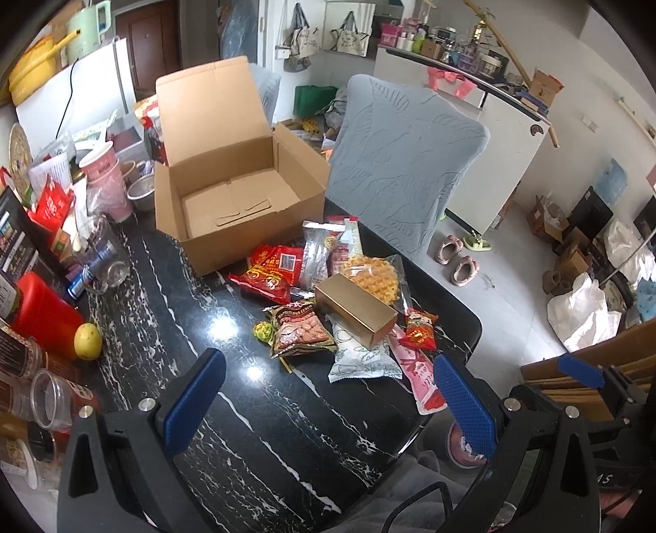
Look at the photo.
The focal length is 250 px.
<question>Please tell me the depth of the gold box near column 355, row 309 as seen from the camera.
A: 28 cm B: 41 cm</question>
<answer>A</answer>
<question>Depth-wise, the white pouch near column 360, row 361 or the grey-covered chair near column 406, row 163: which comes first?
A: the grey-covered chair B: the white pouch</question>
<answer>B</answer>
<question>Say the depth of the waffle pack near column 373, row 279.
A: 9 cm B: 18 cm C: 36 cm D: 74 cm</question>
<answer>C</answer>
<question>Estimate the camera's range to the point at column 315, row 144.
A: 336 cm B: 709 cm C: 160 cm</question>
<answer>C</answer>
